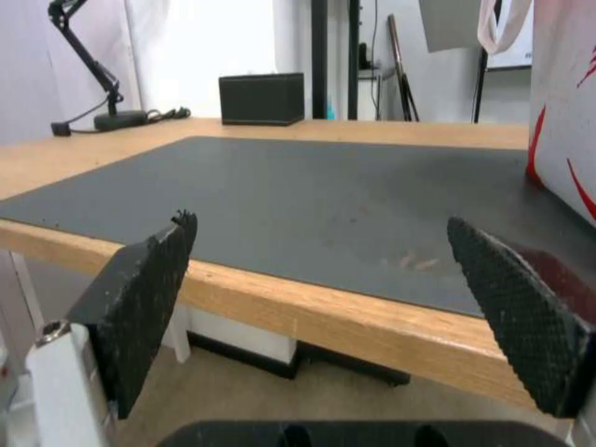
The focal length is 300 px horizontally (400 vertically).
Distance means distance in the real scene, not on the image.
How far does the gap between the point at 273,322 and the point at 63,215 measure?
302mm

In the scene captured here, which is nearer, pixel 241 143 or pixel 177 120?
pixel 241 143

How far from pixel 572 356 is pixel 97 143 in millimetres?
858

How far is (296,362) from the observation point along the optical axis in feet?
3.966

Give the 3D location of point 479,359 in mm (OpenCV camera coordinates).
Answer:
(110, 63, 183)

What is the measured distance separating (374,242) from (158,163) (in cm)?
41.5

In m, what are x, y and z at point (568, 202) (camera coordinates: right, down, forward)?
(0.248, -0.013, 0.276)

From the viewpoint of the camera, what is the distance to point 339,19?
1.250m

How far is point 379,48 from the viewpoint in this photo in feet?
8.857

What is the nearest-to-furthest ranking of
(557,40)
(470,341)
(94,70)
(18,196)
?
1. (470,341)
2. (557,40)
3. (18,196)
4. (94,70)

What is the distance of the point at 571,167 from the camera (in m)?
0.254

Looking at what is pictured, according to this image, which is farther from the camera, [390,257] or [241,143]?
[241,143]

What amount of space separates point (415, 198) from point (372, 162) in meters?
0.130

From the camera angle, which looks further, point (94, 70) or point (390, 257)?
point (94, 70)

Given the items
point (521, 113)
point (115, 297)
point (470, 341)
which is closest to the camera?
point (115, 297)

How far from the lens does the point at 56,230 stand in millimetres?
340

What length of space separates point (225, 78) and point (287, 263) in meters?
0.654

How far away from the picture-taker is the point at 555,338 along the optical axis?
0.073 meters

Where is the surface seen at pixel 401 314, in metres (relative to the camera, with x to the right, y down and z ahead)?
(0.070, 0.047, 0.205)

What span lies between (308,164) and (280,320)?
0.275 metres

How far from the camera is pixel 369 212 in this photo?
0.323 m

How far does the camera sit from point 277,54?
2.920 feet

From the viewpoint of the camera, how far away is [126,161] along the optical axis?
557 mm
